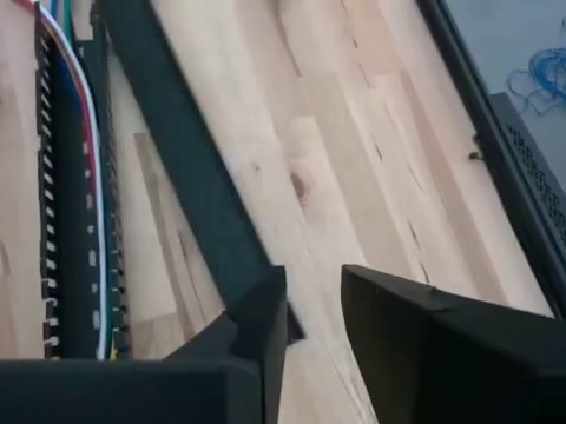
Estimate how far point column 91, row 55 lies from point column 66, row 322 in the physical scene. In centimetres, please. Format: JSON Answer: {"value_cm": 24.1}
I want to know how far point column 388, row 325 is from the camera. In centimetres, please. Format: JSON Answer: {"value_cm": 8.0}
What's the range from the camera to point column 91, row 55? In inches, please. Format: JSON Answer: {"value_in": 14.0}
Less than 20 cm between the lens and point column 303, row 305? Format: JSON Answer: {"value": false}
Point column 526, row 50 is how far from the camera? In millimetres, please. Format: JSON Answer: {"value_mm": 1722}
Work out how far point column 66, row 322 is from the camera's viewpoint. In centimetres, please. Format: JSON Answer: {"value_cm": 29.2}
